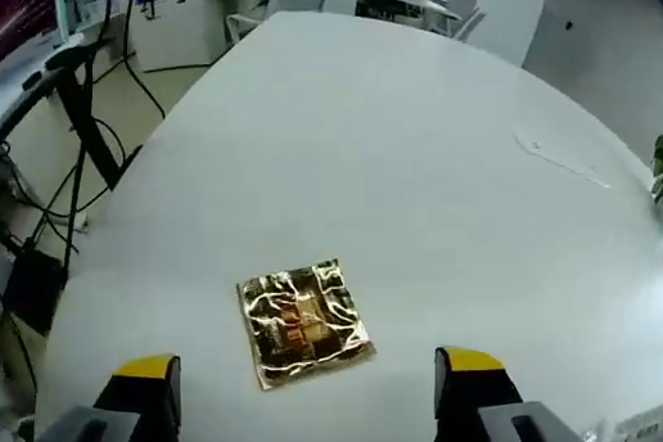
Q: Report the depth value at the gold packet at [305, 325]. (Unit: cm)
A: About 14.5 cm
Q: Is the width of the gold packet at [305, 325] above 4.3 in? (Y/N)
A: N
